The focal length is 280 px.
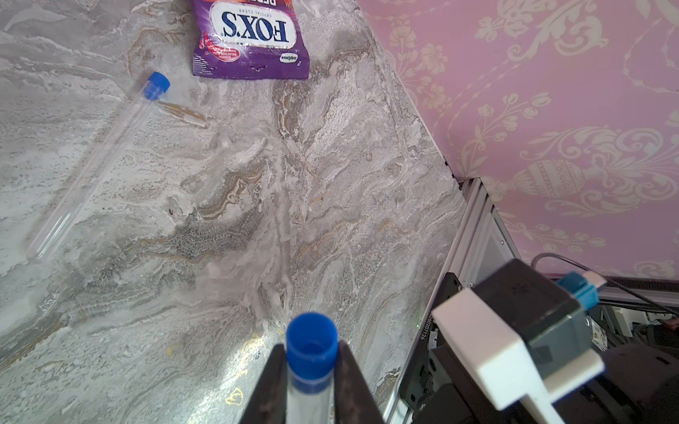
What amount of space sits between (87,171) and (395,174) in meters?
0.367

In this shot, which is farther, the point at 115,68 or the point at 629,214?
the point at 629,214

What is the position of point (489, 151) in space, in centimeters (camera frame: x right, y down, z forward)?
(28.3, -11.0, 56.6)

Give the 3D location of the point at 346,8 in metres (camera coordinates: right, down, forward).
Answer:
(0.009, -0.278, 0.399)

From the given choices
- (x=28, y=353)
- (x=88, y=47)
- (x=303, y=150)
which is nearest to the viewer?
(x=28, y=353)

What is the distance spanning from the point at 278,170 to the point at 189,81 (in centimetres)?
11.9

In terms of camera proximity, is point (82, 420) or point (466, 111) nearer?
point (82, 420)

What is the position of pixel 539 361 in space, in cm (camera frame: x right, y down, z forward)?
(7.4, 5.2, 11.8)

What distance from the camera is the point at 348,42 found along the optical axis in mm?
395

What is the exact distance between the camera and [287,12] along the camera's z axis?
294mm

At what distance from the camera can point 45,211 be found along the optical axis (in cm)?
18.1

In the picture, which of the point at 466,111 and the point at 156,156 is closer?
the point at 156,156

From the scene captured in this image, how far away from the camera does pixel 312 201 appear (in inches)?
13.10

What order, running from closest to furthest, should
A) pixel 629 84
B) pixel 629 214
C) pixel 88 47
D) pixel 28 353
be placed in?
pixel 28 353 → pixel 88 47 → pixel 629 84 → pixel 629 214

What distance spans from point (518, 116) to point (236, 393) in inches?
21.70

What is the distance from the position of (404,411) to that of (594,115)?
47.9 cm

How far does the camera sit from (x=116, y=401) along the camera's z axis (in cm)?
20.2

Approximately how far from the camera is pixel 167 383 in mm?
225

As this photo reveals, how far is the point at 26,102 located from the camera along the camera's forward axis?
0.578ft

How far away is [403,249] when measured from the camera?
0.433m

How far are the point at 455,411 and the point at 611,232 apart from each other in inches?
22.76

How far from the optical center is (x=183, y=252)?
0.239 meters

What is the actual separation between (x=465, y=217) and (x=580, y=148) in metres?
0.195
